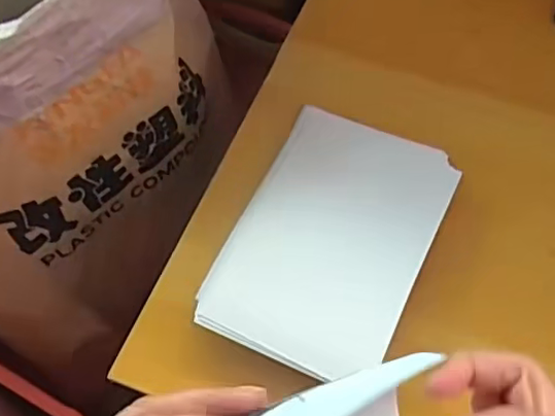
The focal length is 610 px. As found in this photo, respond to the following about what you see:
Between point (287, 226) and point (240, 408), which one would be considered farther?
point (287, 226)

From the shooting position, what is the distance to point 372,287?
1.359 ft

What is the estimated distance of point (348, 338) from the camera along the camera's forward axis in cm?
40.3

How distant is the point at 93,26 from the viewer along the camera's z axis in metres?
0.458

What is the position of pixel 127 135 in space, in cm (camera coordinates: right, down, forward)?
(-13.2, -6.4, 54.6)

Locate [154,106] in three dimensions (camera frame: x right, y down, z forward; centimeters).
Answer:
(-10.8, -8.9, 54.6)

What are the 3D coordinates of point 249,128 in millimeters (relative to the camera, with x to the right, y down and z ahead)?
(-23, -67, 519)

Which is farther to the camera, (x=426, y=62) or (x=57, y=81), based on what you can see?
(x=426, y=62)

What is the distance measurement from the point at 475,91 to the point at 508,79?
0.029 metres

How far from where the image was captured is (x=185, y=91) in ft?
1.886

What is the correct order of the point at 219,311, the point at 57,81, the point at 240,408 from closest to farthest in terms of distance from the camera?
the point at 240,408
the point at 219,311
the point at 57,81

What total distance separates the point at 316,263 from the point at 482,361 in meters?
0.179

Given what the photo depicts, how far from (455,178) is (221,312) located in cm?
19.6

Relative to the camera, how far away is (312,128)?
47.7 cm

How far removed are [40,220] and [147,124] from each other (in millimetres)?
126

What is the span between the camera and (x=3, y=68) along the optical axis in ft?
1.415

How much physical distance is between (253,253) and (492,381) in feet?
0.677

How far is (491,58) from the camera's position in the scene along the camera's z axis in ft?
1.765

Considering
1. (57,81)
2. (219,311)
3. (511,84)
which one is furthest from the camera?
(511,84)

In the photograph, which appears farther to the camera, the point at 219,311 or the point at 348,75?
the point at 348,75

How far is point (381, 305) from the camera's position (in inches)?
16.04

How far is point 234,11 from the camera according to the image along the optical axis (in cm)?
89.5

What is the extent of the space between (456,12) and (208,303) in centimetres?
35.3
